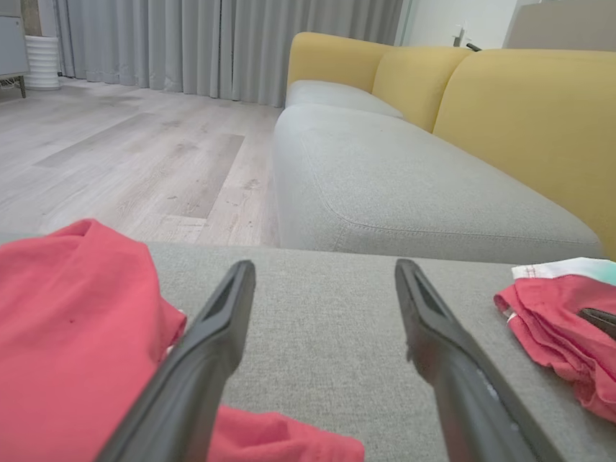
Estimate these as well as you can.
The 3D distance between point x=460, y=187 and the wooden floor located at x=77, y=149 comes to one hundred sixty-four centimetres.
Of the wooden floor located at x=77, y=149 and point x=399, y=360, the more remote from the camera is the wooden floor located at x=77, y=149.
The photo places point x=280, y=335 at a depth of twenty-three centimetres.
Seen from the camera, of point x=180, y=412 and point x=255, y=134 the further one is point x=255, y=134.
Of point x=460, y=187 and point x=47, y=89, the one sitting further away is point x=47, y=89.
